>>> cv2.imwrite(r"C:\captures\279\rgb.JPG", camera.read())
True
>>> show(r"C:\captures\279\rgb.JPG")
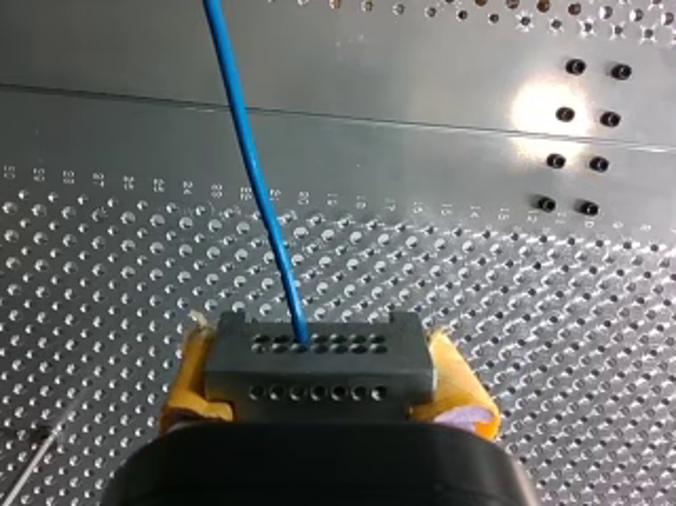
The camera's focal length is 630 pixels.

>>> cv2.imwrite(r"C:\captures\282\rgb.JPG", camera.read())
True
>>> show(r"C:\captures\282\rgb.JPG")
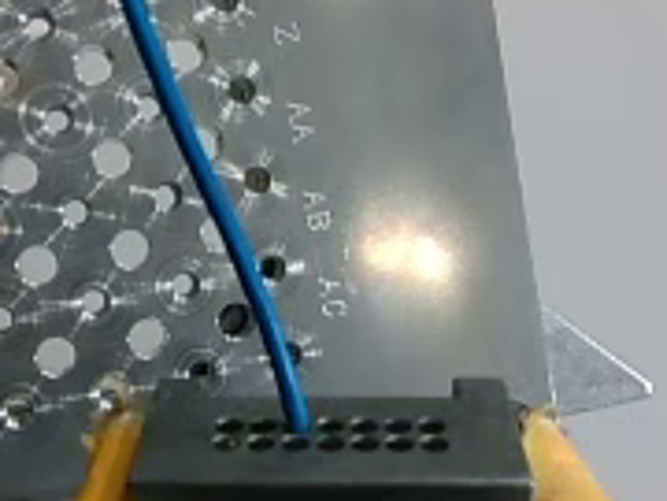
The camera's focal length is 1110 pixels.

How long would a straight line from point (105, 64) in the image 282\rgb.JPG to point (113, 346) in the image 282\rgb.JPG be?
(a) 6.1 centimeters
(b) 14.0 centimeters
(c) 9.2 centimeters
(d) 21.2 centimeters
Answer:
(a) 6.1 centimeters
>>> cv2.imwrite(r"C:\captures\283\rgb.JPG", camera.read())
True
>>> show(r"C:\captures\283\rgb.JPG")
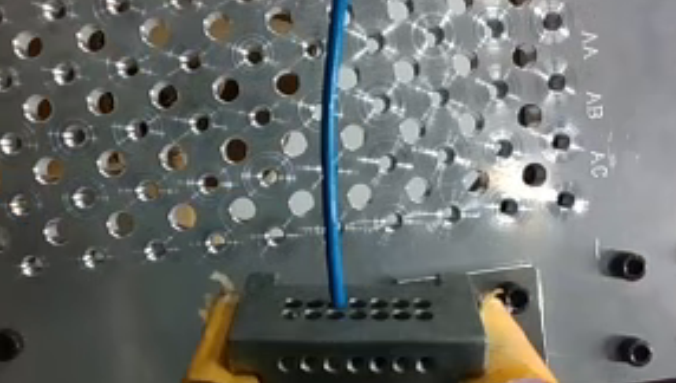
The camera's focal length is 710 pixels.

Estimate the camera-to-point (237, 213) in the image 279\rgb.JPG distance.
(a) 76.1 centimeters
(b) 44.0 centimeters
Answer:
(b) 44.0 centimeters
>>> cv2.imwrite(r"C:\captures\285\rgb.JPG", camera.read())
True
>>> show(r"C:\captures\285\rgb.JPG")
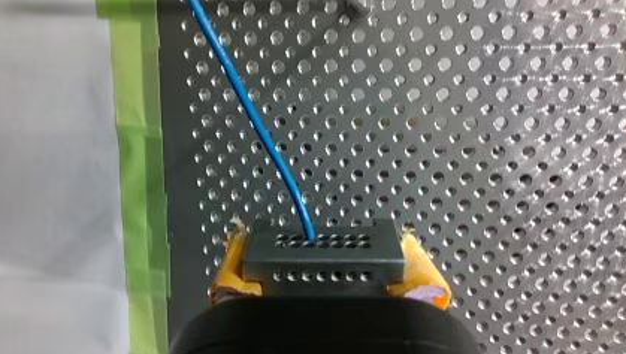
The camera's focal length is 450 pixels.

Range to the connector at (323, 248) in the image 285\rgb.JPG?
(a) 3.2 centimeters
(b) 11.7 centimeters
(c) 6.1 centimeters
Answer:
(b) 11.7 centimeters
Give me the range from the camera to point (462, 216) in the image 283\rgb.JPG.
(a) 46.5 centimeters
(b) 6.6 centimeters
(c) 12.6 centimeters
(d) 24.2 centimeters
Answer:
(d) 24.2 centimeters
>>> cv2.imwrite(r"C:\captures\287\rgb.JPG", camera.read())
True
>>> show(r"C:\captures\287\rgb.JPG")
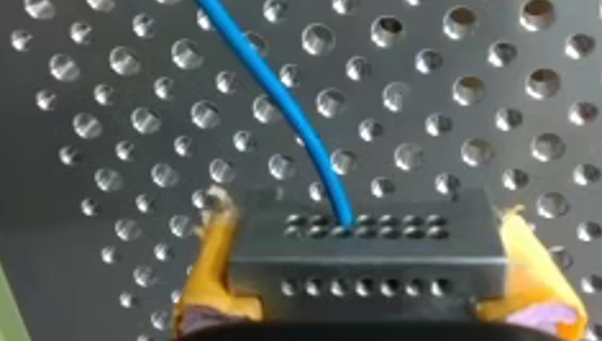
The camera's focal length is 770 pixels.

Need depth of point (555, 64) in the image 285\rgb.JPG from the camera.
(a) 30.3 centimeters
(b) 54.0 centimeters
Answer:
(a) 30.3 centimeters
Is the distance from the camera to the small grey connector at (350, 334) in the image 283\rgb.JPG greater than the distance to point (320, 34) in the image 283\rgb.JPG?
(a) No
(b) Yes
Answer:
(a) No
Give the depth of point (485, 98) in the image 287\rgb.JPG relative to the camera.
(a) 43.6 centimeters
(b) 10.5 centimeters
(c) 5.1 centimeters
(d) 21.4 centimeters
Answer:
(d) 21.4 centimeters
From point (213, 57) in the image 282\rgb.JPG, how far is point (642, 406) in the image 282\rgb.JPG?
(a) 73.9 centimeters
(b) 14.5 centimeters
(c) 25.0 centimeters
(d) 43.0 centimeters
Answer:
(b) 14.5 centimeters
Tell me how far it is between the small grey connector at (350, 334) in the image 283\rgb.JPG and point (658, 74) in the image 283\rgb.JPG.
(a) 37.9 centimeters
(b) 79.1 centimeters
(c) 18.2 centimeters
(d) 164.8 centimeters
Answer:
(c) 18.2 centimeters
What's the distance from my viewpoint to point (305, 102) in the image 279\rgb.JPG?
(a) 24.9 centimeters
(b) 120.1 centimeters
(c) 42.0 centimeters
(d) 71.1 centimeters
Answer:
(c) 42.0 centimeters
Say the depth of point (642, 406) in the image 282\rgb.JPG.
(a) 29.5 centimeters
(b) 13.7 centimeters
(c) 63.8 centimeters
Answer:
(a) 29.5 centimeters
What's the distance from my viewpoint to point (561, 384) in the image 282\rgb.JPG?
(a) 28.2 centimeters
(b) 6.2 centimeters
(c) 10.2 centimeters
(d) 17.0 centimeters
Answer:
(a) 28.2 centimeters
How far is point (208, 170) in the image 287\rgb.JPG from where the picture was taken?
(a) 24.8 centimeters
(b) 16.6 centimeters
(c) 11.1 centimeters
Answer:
(a) 24.8 centimeters
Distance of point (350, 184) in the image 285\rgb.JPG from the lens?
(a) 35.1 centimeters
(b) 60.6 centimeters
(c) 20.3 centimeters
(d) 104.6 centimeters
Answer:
(a) 35.1 centimeters
